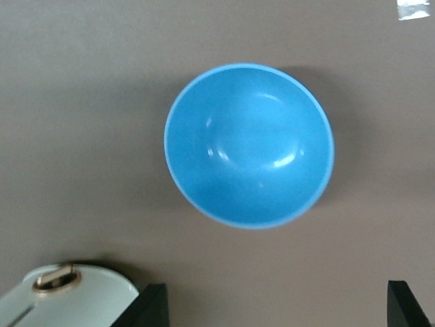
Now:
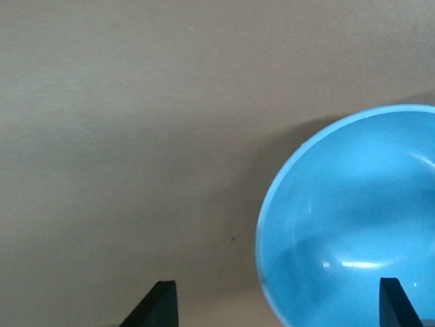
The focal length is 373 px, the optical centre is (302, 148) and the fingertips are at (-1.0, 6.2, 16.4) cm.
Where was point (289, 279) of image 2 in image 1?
[186, 161]
